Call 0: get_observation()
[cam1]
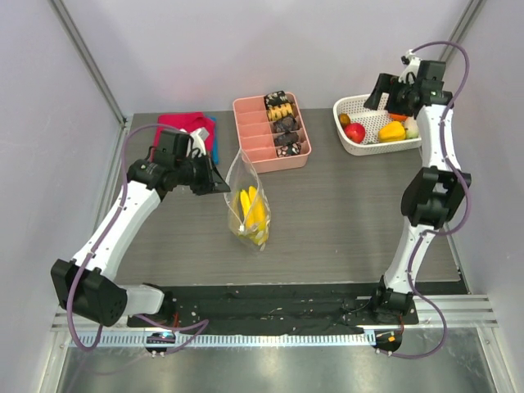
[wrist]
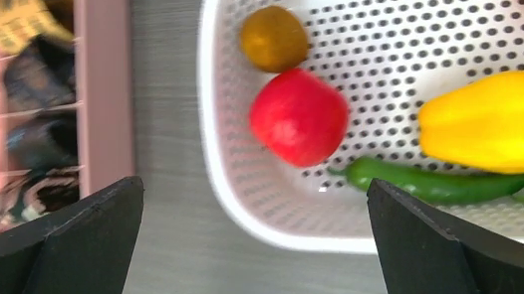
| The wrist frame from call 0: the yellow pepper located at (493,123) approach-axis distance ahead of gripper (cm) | 8.8 |
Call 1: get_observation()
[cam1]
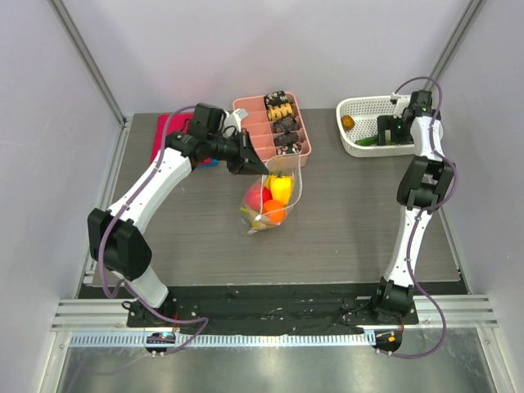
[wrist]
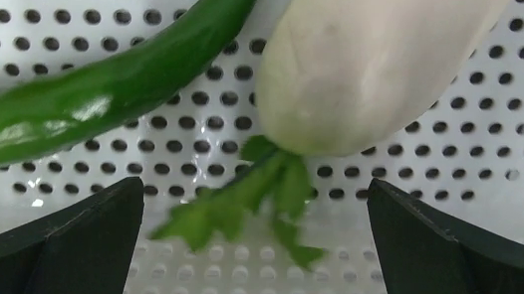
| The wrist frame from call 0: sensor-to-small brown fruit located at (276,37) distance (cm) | 30.6 |
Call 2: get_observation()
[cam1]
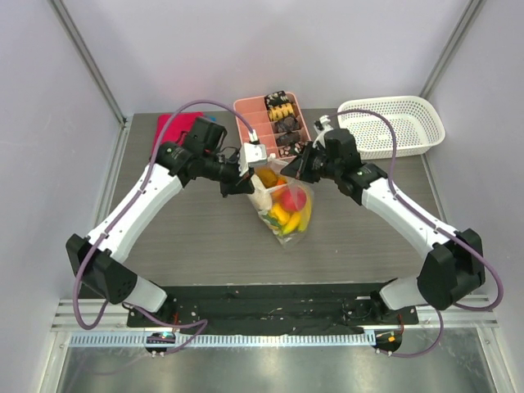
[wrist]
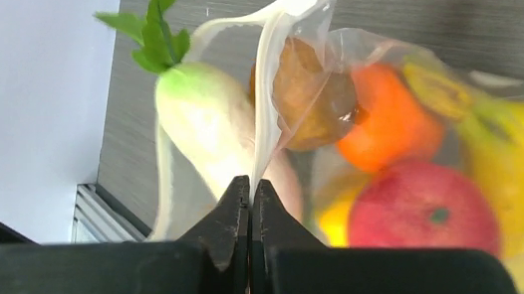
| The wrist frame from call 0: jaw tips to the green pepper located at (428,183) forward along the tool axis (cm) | 8.3 |
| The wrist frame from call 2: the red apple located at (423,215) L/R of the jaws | right |
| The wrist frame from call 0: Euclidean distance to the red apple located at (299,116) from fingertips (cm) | 14.2 |
